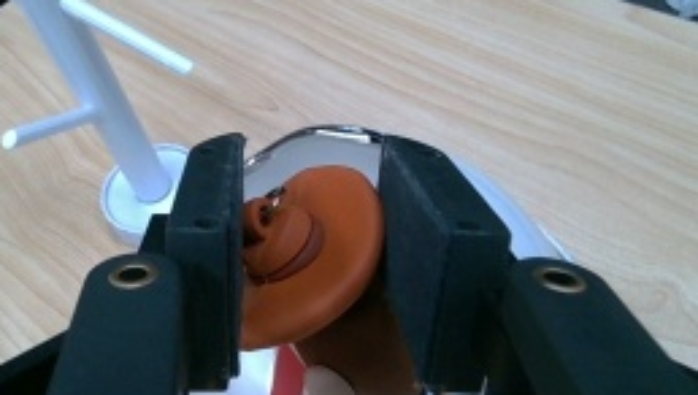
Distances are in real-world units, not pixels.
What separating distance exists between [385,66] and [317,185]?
25.0cm

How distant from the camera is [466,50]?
1.155ft

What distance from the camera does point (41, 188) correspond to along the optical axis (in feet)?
1.074

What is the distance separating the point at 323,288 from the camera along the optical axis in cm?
9.5

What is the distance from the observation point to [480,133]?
318mm

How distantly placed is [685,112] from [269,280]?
0.932 feet

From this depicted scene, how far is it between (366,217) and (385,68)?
0.262 m

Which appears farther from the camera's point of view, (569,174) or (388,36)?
(388,36)

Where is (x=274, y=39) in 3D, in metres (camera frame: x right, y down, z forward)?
(-0.049, -0.103, 0.376)

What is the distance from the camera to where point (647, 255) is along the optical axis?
274mm

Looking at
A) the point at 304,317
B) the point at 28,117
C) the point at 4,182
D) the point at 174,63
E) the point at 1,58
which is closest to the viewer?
the point at 304,317

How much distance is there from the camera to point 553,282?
76mm

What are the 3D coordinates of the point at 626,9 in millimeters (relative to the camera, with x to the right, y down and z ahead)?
(157, -108, 356)

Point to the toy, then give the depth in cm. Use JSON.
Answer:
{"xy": [307, 247], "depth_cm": 9.9}

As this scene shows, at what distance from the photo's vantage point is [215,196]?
0.271ft

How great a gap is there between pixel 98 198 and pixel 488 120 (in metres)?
0.218

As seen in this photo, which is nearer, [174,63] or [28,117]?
[174,63]

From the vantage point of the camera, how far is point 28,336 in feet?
0.908
